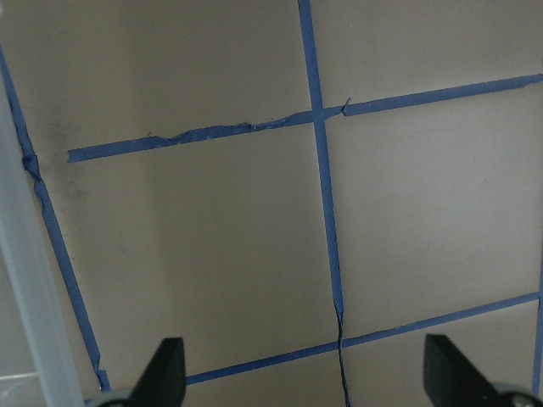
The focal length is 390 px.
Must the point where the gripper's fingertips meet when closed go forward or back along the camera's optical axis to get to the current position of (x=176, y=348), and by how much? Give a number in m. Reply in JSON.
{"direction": "back", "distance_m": 0.024}

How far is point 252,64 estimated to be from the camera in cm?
32.4

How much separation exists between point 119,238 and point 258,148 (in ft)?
0.48

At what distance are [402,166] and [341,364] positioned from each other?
219mm

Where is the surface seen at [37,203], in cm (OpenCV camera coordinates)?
(-19.8, 0.2, 32.5)

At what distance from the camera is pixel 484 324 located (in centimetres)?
44.1

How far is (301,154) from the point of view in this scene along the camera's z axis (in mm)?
351

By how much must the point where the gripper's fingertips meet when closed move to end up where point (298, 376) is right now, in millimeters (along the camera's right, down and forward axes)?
(12, 126, 256)

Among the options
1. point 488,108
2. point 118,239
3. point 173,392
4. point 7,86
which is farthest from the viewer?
point 488,108

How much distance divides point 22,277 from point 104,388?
13.5 cm

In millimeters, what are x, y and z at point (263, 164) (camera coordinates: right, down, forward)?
(-12, -33, 348)

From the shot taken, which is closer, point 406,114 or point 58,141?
point 58,141

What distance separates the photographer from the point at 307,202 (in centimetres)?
36.5

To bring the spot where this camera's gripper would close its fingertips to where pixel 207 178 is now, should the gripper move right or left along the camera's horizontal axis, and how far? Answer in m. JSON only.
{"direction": "left", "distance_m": 0.071}

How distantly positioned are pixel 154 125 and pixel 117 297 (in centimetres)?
16.1

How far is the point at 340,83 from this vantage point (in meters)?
0.34

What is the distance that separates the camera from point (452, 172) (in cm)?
38.2

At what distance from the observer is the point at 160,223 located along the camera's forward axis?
1.137 feet

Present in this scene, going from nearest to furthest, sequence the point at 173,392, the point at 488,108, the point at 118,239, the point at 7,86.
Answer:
the point at 173,392, the point at 7,86, the point at 118,239, the point at 488,108

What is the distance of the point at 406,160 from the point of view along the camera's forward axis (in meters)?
0.37

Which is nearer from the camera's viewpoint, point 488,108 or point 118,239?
point 118,239

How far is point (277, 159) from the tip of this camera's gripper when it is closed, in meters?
0.21

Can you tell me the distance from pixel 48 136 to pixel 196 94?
0.12 meters

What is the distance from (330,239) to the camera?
37.9 cm

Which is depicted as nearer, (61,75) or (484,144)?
(61,75)

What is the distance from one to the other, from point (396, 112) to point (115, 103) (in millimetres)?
241

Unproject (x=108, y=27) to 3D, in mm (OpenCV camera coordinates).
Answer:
(-129, -133, 299)
